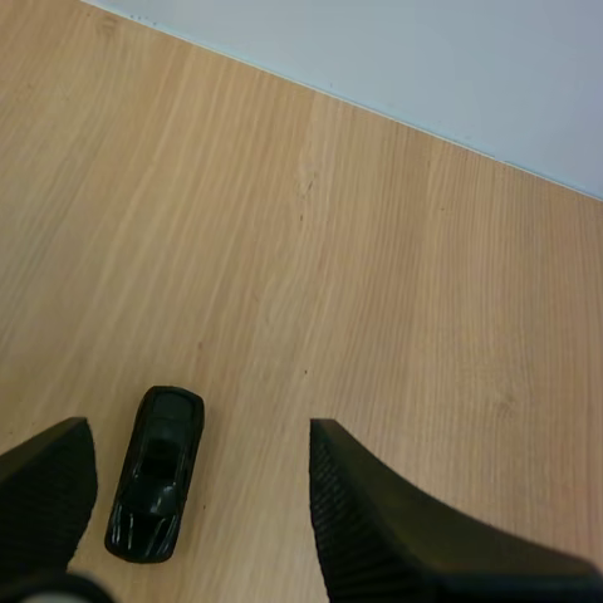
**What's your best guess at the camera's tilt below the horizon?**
61°.

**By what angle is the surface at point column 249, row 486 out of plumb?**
90°.

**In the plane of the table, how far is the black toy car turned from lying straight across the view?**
81°.

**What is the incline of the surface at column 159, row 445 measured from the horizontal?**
9°.

